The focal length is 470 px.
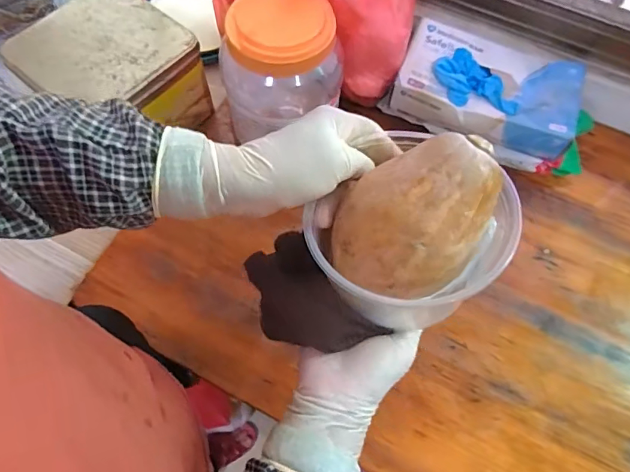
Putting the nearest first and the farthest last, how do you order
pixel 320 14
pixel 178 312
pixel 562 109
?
pixel 320 14 → pixel 178 312 → pixel 562 109

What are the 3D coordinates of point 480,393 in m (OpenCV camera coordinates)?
(0.183, 0.174, 0.518)

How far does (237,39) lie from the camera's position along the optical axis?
479 millimetres

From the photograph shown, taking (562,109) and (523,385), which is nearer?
(523,385)

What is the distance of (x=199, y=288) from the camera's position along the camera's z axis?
1.790ft

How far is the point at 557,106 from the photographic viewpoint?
59.6cm

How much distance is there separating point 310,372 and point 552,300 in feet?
1.218

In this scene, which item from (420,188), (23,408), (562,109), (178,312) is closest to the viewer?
(23,408)

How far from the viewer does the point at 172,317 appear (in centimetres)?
53.3

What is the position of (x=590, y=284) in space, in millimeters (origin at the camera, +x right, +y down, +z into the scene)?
(339, 59, 575)

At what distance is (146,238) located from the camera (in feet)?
1.890

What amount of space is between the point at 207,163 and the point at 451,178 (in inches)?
5.72

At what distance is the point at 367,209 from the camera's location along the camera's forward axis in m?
0.287

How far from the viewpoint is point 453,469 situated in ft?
1.587

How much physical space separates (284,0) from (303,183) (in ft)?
0.970

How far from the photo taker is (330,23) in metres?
0.484

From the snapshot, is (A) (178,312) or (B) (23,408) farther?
(A) (178,312)

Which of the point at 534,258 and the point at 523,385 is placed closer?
the point at 523,385

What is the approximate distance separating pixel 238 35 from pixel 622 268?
53.6 centimetres

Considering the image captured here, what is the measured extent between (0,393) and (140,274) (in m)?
0.396

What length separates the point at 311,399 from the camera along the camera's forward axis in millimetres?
320

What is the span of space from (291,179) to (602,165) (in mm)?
555

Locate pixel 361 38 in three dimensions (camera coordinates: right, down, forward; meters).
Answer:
(0.055, -0.234, 0.553)
